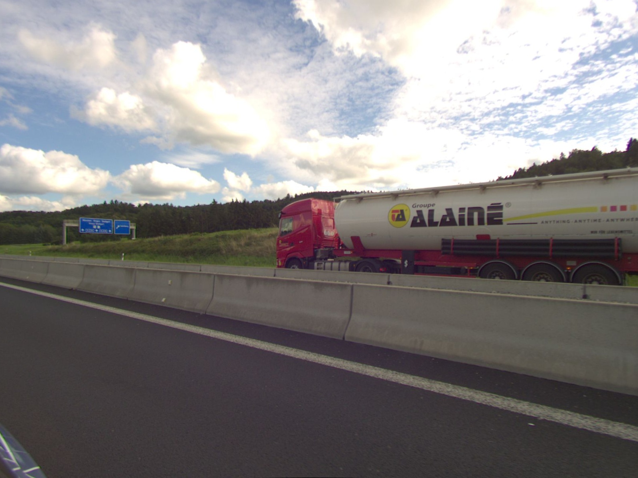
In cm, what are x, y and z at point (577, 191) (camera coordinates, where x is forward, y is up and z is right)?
(1169, 135, 755)

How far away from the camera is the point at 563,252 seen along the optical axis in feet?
39.0

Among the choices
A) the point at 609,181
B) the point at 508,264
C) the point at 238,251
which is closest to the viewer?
the point at 609,181

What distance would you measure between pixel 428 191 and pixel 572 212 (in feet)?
15.0

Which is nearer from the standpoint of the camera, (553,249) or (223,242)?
(553,249)

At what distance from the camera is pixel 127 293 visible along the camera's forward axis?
34.1ft

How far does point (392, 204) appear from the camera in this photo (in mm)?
15653

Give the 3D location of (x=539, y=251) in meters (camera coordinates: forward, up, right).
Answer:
(12.28, -0.35, 6.77)

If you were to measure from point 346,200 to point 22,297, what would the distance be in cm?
1187

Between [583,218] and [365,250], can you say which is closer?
[583,218]

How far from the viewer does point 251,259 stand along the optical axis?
117 feet

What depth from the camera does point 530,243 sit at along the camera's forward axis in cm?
1248

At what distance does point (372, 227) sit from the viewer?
56.5 feet

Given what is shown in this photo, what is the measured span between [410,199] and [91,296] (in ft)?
36.8

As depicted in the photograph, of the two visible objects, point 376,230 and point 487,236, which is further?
point 376,230

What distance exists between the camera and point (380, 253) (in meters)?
16.3

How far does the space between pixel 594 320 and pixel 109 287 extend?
11.3m

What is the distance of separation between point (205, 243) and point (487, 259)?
1400 inches

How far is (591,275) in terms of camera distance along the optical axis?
11.4 metres

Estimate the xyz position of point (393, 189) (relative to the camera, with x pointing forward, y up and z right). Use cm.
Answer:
(1581, 192, 295)

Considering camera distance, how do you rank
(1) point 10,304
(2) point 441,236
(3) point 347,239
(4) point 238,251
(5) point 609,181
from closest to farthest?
(1) point 10,304
(5) point 609,181
(2) point 441,236
(3) point 347,239
(4) point 238,251

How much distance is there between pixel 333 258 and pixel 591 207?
30.4 ft

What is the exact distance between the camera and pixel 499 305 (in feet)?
15.3
